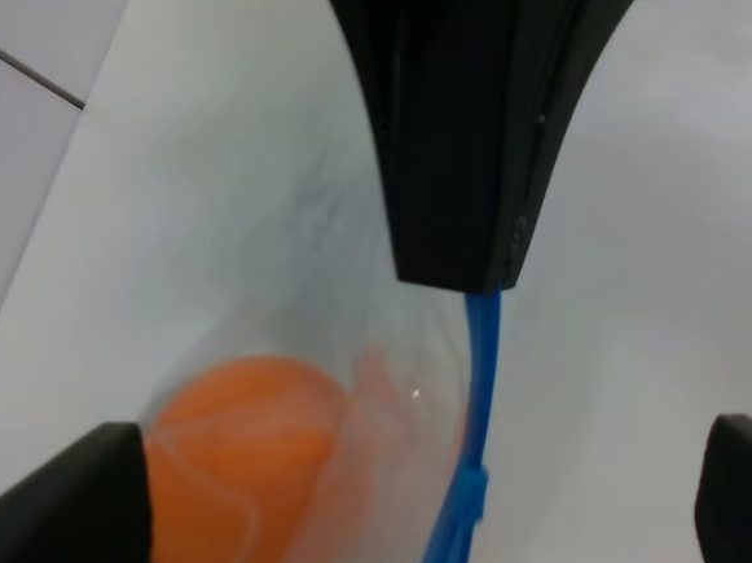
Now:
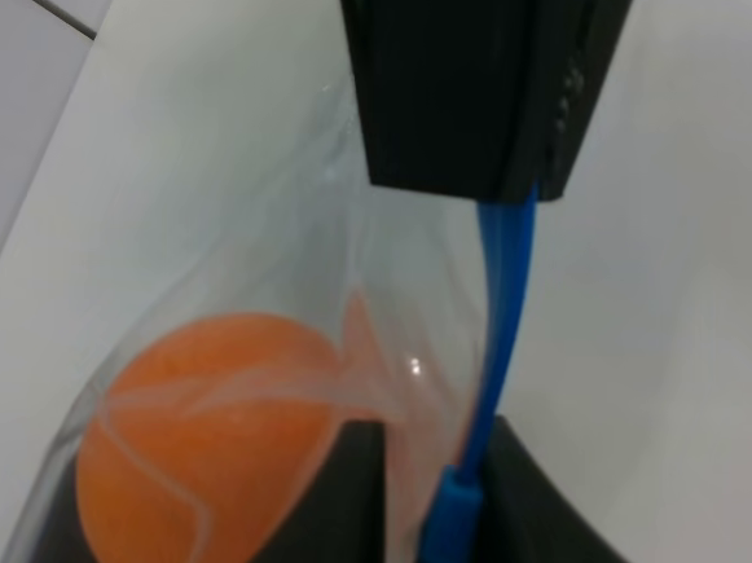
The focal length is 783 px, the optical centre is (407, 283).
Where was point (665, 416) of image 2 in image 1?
[595, 431]
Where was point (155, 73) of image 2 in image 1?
[142, 140]
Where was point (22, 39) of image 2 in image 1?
[17, 110]
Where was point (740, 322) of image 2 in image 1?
[649, 357]
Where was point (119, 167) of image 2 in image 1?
[111, 225]
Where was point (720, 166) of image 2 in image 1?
[630, 234]
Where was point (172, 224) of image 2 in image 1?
[166, 277]
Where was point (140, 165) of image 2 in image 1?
[132, 223]
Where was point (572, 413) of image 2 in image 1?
[523, 432]
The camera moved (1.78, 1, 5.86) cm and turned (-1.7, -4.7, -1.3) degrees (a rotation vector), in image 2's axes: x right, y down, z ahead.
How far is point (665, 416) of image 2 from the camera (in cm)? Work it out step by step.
In image 1: (595, 431)
Lens distortion: small
Corrected for the turn = (595, 431) rotated by (1.7, 4.7, 1.3) degrees = (660, 415)
Disparity in x = 660 − 665 = -5 px, too small to triangulate
Depth by eye ≈ 22.8 cm
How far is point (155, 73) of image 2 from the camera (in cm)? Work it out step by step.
In image 1: (142, 140)
Lens distortion: small
Corrected for the turn = (142, 140) rotated by (1.7, 4.7, 1.3) degrees = (214, 114)
Disparity in x = 214 − 155 = 59 px
Pixels from centre = 214 − 407 = -193 px
Depth = (focal length × move right − pixels from centre × move ahead) / disparity = (783 × 1.78 − (-193) × 5.86) / 59 = (1393.74 − (-1130.98)) / 59 = 2524.72 / 59 = 42.8 cm
